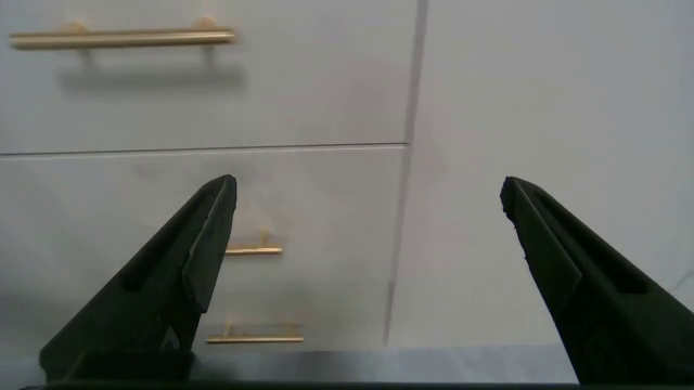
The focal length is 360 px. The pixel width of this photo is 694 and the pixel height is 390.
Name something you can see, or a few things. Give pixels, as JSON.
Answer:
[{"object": "white drawer fronts", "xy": [217, 98]}]

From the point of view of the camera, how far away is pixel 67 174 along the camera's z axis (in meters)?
0.298

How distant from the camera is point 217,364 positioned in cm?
70.2

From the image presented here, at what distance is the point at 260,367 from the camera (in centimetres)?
69.8
